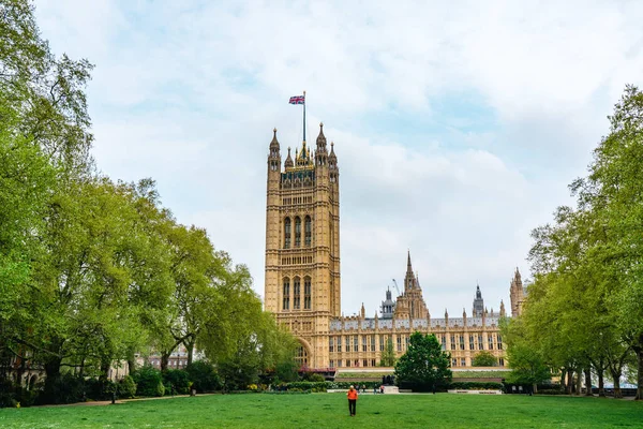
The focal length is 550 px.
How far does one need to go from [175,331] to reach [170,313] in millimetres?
10127

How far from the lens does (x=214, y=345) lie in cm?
4550

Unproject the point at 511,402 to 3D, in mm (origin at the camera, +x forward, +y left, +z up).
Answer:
(32750, -11346, -11218)

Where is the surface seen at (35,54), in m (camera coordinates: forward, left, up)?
(19.05, 9.91, 5.56)

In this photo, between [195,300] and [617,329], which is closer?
[617,329]

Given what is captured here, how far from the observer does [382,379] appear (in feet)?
256

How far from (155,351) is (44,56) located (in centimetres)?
3616

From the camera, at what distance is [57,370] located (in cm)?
3044

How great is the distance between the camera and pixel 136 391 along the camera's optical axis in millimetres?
39281

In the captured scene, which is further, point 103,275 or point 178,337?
point 178,337

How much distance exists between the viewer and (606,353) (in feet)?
123

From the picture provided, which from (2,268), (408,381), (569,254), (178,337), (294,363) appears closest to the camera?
(2,268)

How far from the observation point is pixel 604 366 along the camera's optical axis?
158ft

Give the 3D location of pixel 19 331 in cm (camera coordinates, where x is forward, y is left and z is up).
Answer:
(2666, 1465, -570)

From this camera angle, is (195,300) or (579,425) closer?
(579,425)

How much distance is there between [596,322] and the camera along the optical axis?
30062 mm

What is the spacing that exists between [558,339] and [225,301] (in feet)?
85.6

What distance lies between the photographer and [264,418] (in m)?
19.6

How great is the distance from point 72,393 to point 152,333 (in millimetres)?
6116

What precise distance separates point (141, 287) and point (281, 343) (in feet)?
138

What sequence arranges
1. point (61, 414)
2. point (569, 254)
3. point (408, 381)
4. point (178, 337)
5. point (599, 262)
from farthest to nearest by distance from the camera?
1. point (408, 381)
2. point (178, 337)
3. point (569, 254)
4. point (599, 262)
5. point (61, 414)

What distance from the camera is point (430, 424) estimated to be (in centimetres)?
1772

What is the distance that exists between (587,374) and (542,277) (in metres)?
12.9
